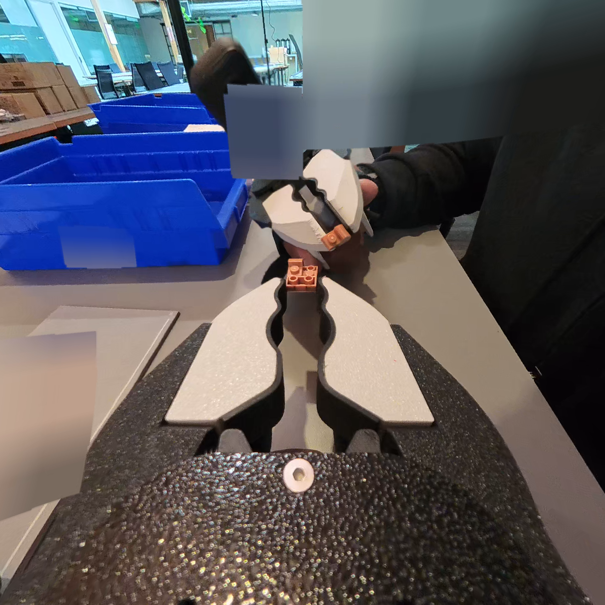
foreground pick, the grey booklet seen at x=108, y=334 vs the small orange-brown brick assembly seen at x=301, y=278: small orange-brown brick assembly
distance camera to the grey table seen at x=425, y=294 (m): 0.262
pixel x=221, y=324 camera distance (m): 0.093
depth reading for pixel x=179, y=320 (m): 0.245
pixel x=22, y=4 depth (m): 4.269
